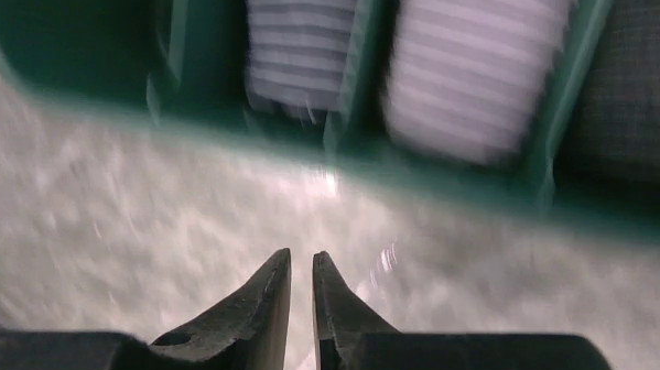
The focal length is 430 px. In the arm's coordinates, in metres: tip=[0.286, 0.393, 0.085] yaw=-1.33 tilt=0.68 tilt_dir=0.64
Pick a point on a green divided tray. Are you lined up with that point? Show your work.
Green divided tray: at (78, 28)
Spot straight below the gripper: (349, 210)
Gap right in the image ~ -0.095 m
Gap up in the image ~ 0.081 m
Image right, in the arm's axes = (cos(yaw), sin(yaw)) = (cos(-1.33), sin(-1.33)) = (0.238, -0.971)
Image up, in the arm's axes = (-sin(yaw), cos(yaw)) = (0.971, 0.238)
Move = gap right * image right + gap up * image up = -0.095 * (0.238, -0.971) + 0.081 * (0.971, 0.238) = (0.056, 0.112) m
New position = tip + move = (0.286, 0.393) + (0.056, 0.112) = (0.342, 0.505) m
Distance to move = sqrt(0.056**2 + 0.112**2) = 0.125 m
Lined up (within 0.02 m)? 0.125 >= 0.02, so no
